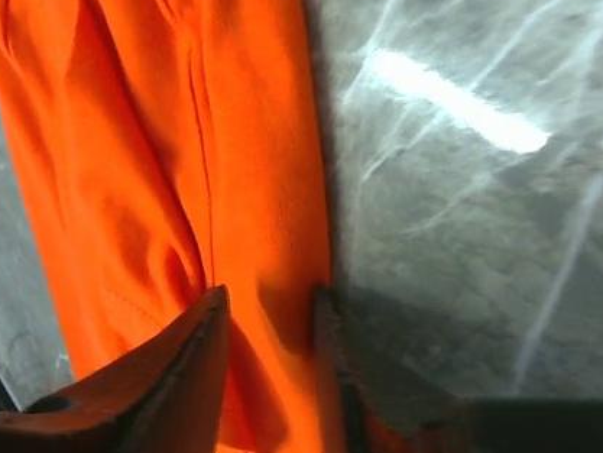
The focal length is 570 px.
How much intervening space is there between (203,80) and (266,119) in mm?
31

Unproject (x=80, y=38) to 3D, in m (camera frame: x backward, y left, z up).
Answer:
(-0.172, 0.067, 0.057)

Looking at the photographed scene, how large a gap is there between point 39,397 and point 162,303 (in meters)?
0.371

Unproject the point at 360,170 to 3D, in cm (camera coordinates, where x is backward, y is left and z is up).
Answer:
(-12.8, -1.3, 1.3)

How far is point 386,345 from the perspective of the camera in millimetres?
141

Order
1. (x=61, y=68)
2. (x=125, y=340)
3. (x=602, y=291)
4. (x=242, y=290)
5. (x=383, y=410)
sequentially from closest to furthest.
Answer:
1. (x=383, y=410)
2. (x=602, y=291)
3. (x=242, y=290)
4. (x=61, y=68)
5. (x=125, y=340)

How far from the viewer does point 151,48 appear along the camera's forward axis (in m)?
0.158

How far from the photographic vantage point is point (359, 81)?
12.0 cm

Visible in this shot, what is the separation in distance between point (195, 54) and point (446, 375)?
0.334 feet

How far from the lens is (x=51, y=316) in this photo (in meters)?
0.366

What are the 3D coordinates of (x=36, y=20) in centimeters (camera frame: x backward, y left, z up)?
(-20.9, 9.8, 7.6)

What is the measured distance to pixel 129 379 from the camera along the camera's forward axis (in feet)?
0.279

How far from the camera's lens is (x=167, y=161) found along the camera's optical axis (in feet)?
0.572

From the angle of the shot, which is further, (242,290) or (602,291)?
(242,290)

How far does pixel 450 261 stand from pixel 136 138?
0.346ft

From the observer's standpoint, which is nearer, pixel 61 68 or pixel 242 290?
pixel 242 290

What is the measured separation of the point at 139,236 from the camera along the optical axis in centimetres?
18.7

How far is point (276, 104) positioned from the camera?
129mm

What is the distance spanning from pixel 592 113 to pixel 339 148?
0.056 meters

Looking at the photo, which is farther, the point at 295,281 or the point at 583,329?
the point at 295,281

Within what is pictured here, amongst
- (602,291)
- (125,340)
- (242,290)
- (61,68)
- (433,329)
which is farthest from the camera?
(125,340)

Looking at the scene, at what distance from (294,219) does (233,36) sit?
4.4 cm

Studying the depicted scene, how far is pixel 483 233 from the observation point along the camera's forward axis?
11.0cm
